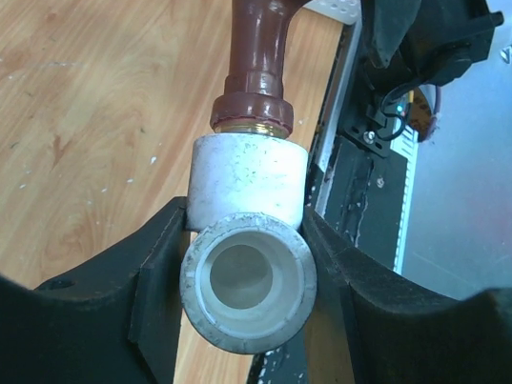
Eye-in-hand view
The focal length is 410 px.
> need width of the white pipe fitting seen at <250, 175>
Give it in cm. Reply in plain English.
About 2.8 cm.
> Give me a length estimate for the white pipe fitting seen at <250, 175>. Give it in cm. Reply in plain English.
About 5.7 cm.
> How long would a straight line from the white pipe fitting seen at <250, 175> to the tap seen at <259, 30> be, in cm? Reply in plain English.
It comes to 5.1 cm.
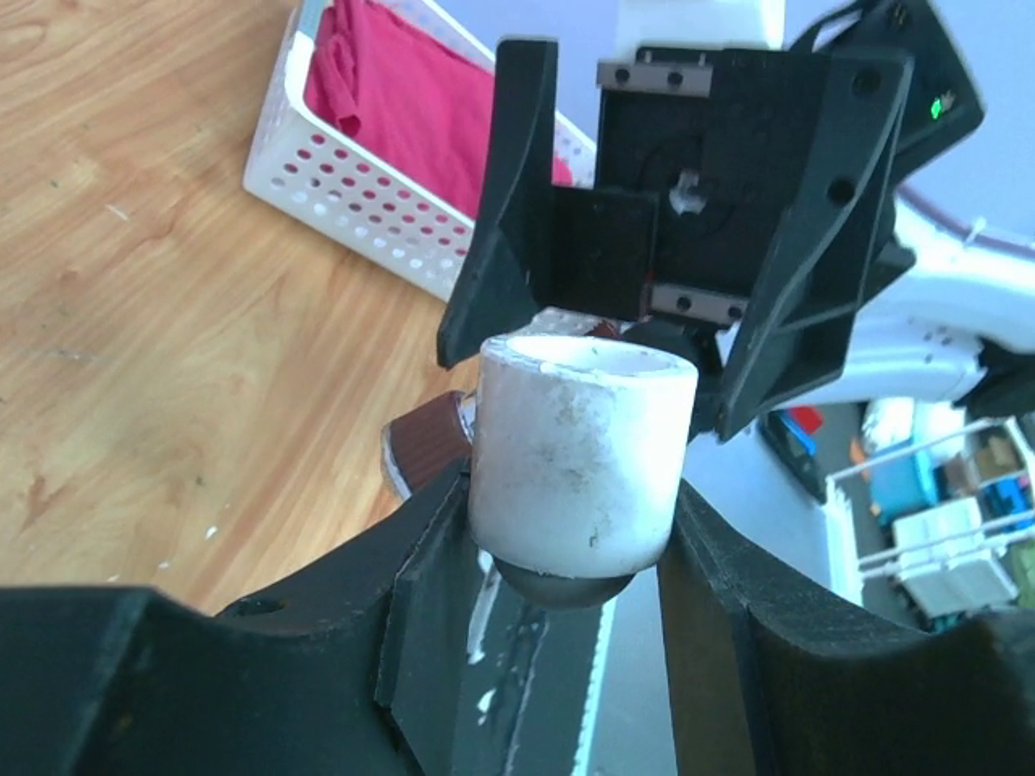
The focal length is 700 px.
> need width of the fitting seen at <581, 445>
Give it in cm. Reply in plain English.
About 3.2 cm.
